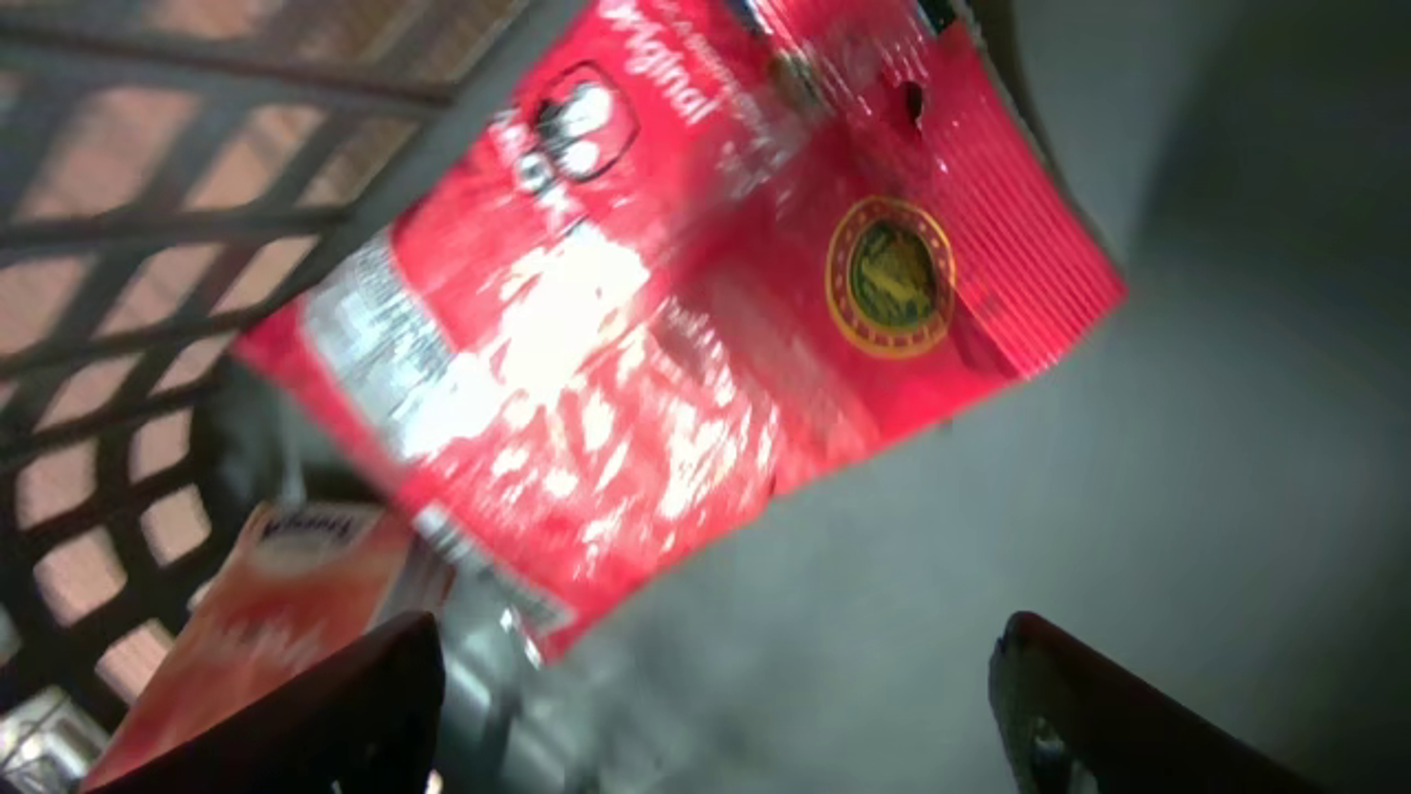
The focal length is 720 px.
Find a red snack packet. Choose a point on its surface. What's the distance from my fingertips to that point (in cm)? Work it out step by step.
Where the fingertips would meet: pixel (702, 651), depth ≈ 9.5 cm
Red snack packet: pixel (737, 261), depth ≈ 12.2 cm
Forward = object depth − fingertip depth = 12.2 − 9.5 = 2.7 cm
Right of the fingertips ≈ 0.6 cm
Down from the fingertips ≈ -5.7 cm
Distance = √(forward² + right² + down²) = √(2.7² + 0.6² + (-5.7)²) = 6.3 cm
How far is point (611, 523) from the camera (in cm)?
14.7
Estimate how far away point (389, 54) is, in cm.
12.1
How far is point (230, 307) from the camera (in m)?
0.156
